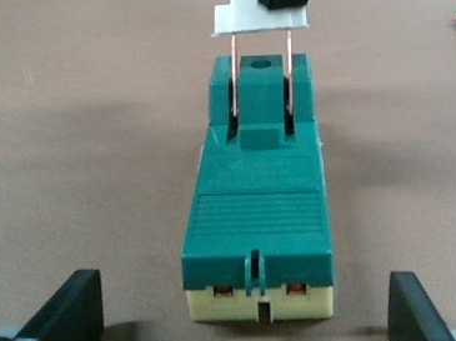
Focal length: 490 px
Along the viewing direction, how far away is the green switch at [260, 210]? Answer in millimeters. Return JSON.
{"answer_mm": 149}
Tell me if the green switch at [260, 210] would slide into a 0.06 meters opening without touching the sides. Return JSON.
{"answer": true}
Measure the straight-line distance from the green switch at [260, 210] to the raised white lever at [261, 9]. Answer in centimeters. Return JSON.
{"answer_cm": 8.9}
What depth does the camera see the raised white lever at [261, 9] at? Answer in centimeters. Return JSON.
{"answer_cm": 19.9}
